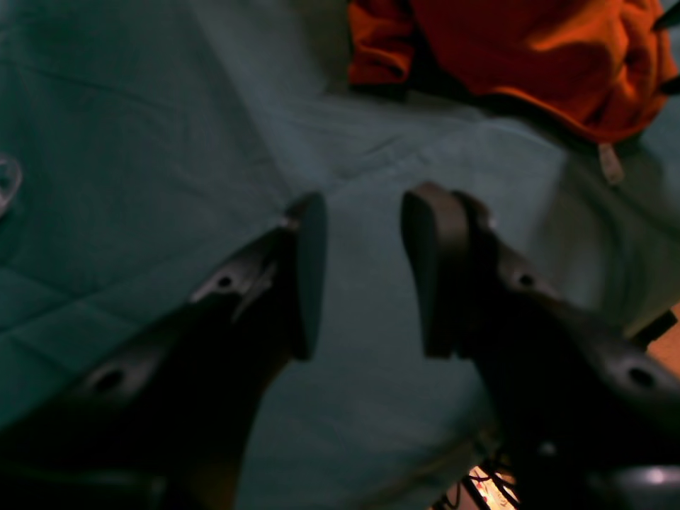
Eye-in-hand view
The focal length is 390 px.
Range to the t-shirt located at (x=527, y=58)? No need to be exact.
roughly 25 cm
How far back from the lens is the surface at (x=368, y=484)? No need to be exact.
roughly 19 cm
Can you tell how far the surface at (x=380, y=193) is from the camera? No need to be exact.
roughly 25 cm
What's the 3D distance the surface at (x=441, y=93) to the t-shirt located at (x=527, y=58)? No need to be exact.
roughly 6 cm
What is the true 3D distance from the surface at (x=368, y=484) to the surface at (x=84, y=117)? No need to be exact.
roughly 30 cm
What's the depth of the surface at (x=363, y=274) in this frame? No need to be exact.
roughly 23 cm
